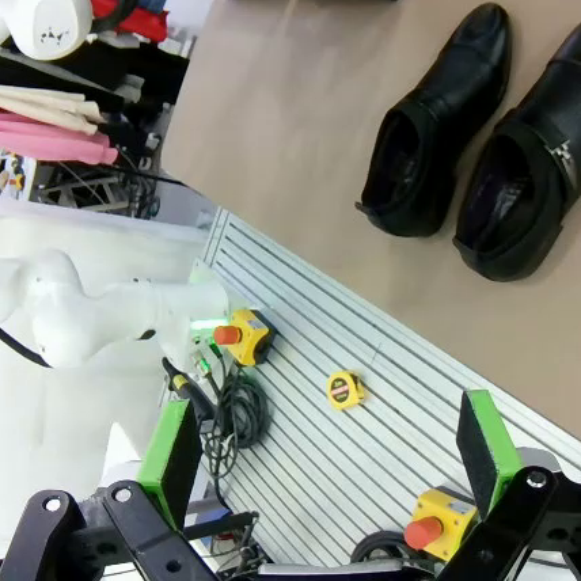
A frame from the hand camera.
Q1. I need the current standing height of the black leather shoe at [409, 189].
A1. It stands 3.9 in high.

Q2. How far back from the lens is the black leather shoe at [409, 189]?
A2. Its depth is about 18.1 in.

